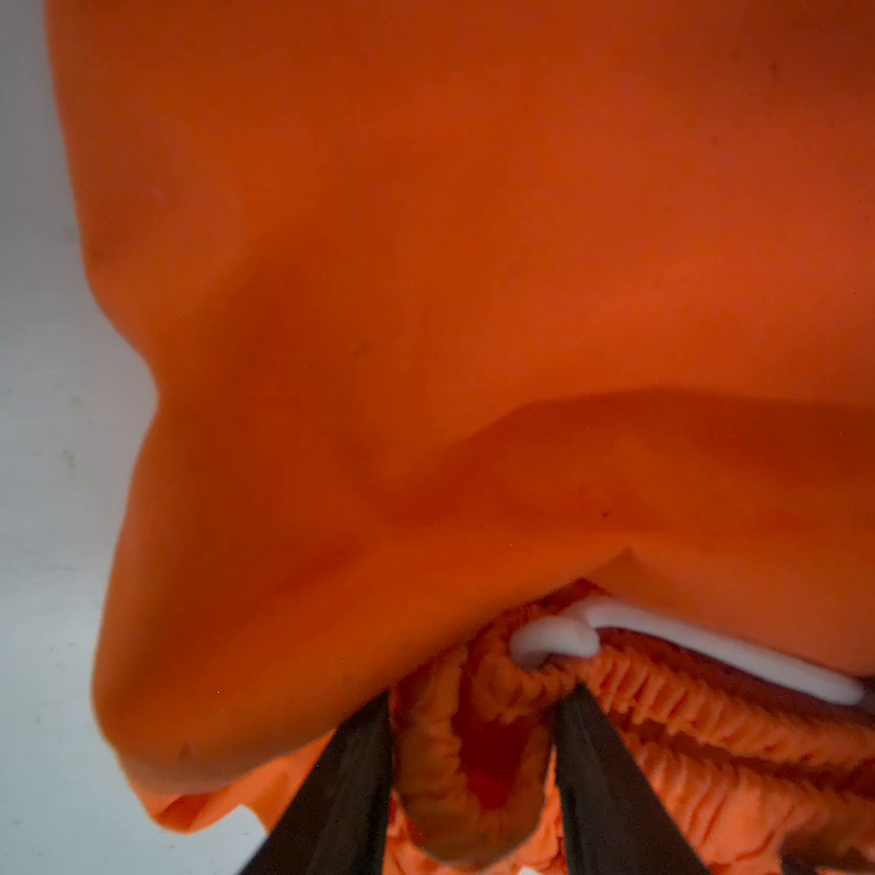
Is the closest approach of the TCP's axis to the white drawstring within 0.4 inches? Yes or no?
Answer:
no
